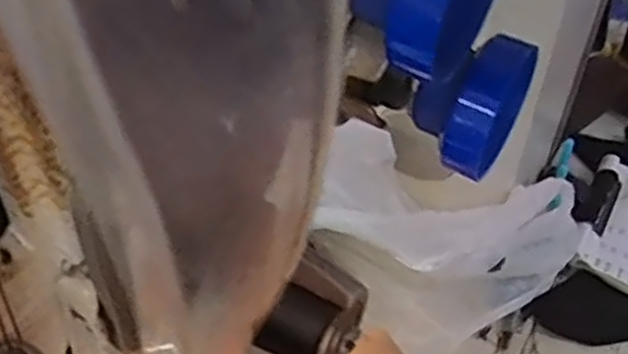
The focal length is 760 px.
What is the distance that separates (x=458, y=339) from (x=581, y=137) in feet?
0.75

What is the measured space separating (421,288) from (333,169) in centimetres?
10.1

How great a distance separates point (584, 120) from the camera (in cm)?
59.5

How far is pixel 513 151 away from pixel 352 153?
0.09 metres

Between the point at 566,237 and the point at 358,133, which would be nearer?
the point at 358,133

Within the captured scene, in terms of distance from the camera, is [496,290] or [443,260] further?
[496,290]

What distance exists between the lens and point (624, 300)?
1.563 ft

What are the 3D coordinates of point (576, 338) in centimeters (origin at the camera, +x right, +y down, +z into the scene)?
(16.3, 10.1, 46.0)

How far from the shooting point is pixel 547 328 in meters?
0.47

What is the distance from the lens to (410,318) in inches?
17.29

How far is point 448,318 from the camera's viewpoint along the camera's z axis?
0.44 metres

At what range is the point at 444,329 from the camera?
0.44 meters

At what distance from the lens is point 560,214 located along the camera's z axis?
461 millimetres

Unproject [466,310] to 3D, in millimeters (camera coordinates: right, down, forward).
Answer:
(91, 79, 447)

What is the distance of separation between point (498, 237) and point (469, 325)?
0.224 ft

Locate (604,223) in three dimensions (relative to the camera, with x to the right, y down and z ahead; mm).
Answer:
(194, 31, 494)

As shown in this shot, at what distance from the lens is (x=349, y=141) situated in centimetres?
38.3

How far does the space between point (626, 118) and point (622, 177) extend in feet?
0.25

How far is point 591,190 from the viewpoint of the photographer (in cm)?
52.7

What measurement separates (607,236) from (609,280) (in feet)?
0.10
